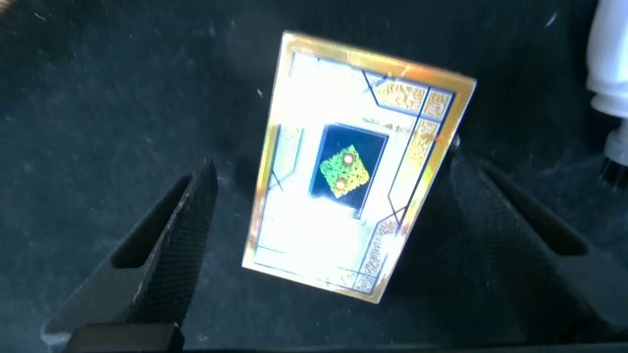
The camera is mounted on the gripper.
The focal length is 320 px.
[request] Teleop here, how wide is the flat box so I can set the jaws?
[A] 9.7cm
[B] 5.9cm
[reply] B
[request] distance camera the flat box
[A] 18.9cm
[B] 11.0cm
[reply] B
